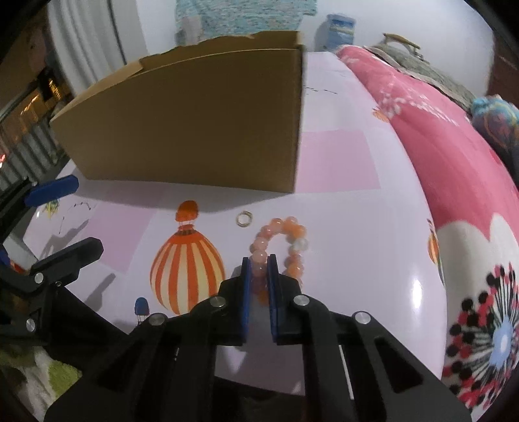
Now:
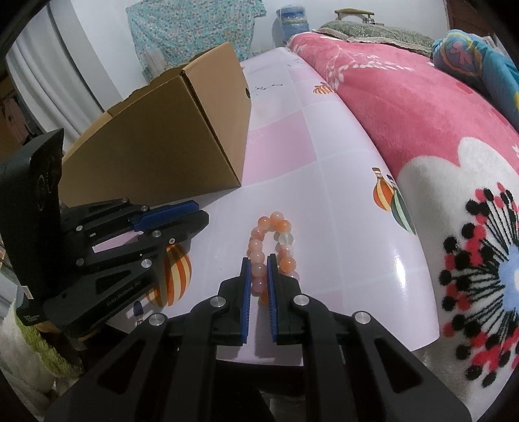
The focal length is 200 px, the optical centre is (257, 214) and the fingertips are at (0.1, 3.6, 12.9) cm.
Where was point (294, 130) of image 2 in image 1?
[353, 148]
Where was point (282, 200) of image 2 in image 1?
[331, 217]
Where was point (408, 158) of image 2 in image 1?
[452, 219]
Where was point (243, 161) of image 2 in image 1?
[296, 164]
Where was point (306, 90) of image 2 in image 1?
[364, 110]
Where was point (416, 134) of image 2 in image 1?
[462, 198]
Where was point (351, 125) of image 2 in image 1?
[406, 165]
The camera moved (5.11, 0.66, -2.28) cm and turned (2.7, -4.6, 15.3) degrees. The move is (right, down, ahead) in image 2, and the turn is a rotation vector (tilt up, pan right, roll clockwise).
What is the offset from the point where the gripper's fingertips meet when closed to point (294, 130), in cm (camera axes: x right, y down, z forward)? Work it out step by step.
Same point in image 1: (353, 148)
Lens distortion: too large to triangulate
Depth by eye ≈ 19.1 cm
Right of the camera ≈ 3.8 cm
Down from the camera ≈ -8.7 cm
From the fingertips = (right, down, depth) − fingertips = (3.8, -8.7, 19.1) − (0.1, 3.6, 12.9) = (3.7, -12.3, 6.2) cm
Would the fingertips close on that exact spot? no
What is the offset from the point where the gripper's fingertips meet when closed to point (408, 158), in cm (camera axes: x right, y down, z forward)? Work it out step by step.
Same point in image 1: (452, 219)
Lens distortion: too large to triangulate
Depth by eye ≈ 11.6 cm
Right of the camera ≈ 11.5 cm
Down from the camera ≈ -4.3 cm
From the fingertips = (right, down, depth) − fingertips = (11.5, -4.3, 11.6) − (0.1, 3.6, 12.9) = (11.4, -7.9, -1.3) cm
Would the fingertips close on that exact spot? no
